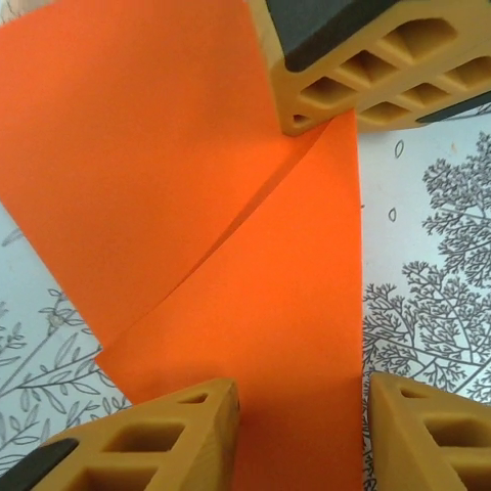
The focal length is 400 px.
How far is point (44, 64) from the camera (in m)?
0.126
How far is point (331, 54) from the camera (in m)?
0.071
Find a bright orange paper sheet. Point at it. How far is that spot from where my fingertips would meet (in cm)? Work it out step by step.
Where the fingertips would meet: at (303, 395), depth: about 9.3 cm
Bright orange paper sheet: at (198, 230), depth: about 11.5 cm
Forward = object depth - fingertip depth = 11.5 - 9.3 = 2.2 cm
Right of the fingertips: about -2.9 cm
Down from the fingertips: about -3.9 cm
Distance = sqrt(forward^2 + right^2 + down^2) = sqrt(2.2^2 + (-2.9)^2 + (-3.9)^2) = 5.3 cm
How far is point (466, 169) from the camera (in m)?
0.121
